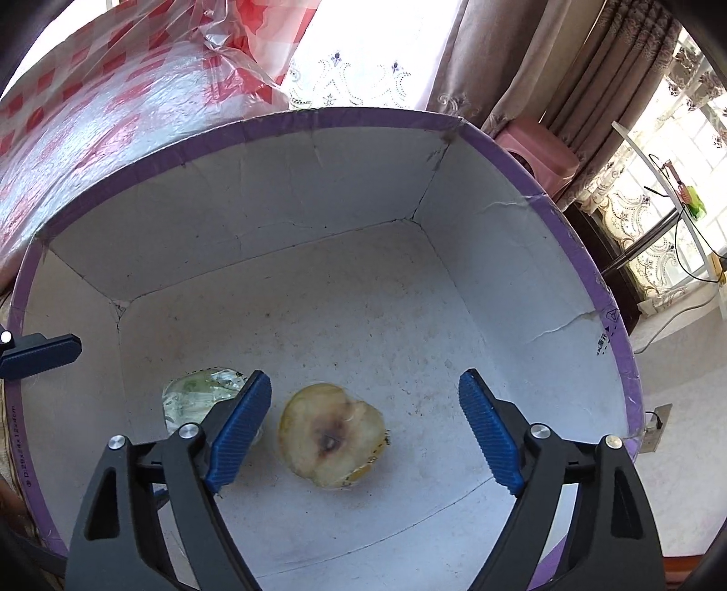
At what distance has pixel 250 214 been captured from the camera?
17.9 cm

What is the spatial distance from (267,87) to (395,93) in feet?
2.987

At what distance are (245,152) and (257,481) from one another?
0.681 feet

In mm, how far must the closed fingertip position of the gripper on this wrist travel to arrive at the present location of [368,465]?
60

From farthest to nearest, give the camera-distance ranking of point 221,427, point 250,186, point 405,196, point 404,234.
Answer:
point 404,234
point 405,196
point 250,186
point 221,427

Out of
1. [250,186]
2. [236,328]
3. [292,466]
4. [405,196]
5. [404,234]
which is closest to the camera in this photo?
[292,466]

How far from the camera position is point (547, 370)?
16.5 centimetres

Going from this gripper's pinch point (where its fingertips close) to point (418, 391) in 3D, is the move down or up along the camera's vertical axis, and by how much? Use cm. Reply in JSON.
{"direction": "down", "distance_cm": 2.8}

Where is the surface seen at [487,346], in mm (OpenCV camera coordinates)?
(101, 37, 213)

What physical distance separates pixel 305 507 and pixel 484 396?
145 mm

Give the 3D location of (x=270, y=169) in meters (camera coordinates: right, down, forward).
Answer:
(-0.059, -0.083, 0.154)

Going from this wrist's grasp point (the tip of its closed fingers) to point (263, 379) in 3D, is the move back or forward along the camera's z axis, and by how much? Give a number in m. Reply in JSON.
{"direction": "back", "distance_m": 0.021}

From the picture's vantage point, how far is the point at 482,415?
0.285 ft

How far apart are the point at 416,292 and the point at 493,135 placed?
2.853 ft

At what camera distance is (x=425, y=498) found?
6.33 inches

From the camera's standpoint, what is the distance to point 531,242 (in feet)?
0.514

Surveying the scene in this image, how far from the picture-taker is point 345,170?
0.179m

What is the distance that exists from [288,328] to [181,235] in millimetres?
103

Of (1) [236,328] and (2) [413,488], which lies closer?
(2) [413,488]

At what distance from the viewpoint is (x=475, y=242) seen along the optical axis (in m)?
0.200

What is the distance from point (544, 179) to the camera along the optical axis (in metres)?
0.708

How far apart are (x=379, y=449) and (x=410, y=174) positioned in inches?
7.63

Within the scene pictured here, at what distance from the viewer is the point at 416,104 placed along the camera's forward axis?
0.844 m

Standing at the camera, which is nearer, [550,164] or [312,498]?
[312,498]

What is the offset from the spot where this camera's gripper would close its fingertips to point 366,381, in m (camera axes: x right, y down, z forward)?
(0.000, 0.019, 0.062)

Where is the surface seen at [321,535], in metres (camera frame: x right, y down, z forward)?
(-0.030, 0.160, 0.140)

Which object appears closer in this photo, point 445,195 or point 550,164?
point 445,195
